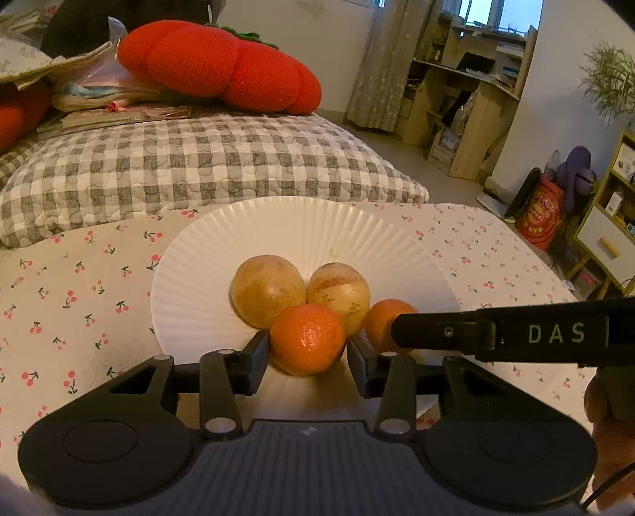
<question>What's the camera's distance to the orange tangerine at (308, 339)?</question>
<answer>Seen from the camera, the orange tangerine at (308, 339) lies at a depth of 13.9 cm.</answer>
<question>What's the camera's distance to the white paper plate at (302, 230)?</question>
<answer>Seen from the camera, the white paper plate at (302, 230) lies at a depth of 25.2 cm.</answer>
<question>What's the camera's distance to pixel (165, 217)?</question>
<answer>Seen from the camera, pixel (165, 217) lies at a depth of 26.2 cm.</answer>
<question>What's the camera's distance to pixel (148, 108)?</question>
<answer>Seen from the camera, pixel (148, 108) lies at a depth of 34.6 cm.</answer>
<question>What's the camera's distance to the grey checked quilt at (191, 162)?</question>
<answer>Seen from the camera, the grey checked quilt at (191, 162) lies at a depth of 27.5 cm.</answer>
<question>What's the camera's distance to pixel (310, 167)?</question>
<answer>Seen from the camera, pixel (310, 167) lies at a depth of 32.8 cm.</answer>
